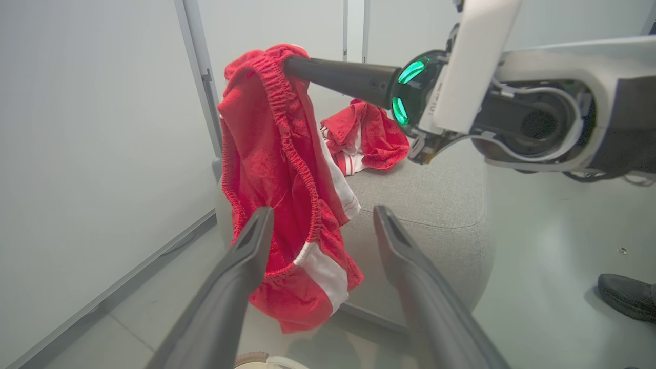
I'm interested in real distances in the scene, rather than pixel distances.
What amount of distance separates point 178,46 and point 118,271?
1.923 feet

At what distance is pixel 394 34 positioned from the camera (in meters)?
1.315

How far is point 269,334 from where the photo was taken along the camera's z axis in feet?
1.833

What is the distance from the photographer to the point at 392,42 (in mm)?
1339

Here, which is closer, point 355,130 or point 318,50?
point 355,130

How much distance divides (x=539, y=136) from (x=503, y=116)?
0.073 feet

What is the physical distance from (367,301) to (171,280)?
0.555m

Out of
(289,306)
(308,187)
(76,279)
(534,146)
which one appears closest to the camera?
(534,146)

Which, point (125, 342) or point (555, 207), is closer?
point (125, 342)

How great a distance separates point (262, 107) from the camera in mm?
186

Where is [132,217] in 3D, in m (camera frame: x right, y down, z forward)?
(-0.481, 0.097, 0.615)

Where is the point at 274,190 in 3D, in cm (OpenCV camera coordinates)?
(-4.3, 1.0, 20.7)

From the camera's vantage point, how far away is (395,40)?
1327mm

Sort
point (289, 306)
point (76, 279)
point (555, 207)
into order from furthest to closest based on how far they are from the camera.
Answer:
1. point (555, 207)
2. point (76, 279)
3. point (289, 306)

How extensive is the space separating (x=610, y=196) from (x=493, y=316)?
2.907 feet

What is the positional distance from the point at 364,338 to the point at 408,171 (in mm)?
381

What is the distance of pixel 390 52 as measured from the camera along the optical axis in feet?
4.483

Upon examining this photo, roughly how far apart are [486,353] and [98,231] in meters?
0.744

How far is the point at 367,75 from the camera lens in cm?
15.0

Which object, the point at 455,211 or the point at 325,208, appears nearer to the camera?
the point at 325,208

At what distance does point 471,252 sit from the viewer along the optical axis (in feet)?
1.190

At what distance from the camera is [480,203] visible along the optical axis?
0.409 metres

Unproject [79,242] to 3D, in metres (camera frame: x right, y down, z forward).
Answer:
(-0.527, 0.137, 0.518)
